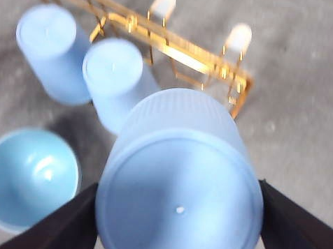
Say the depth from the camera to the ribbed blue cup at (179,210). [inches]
It's roughly 4.1 in from the lens.
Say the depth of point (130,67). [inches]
It's roughly 11.4 in from the lens.
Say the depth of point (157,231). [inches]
It's roughly 4.2 in from the lens.
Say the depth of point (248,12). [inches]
It's roughly 17.3 in from the lens.
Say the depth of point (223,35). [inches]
It's roughly 17.2 in from the lens.
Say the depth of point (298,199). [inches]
It's roughly 15.5 in from the lens.
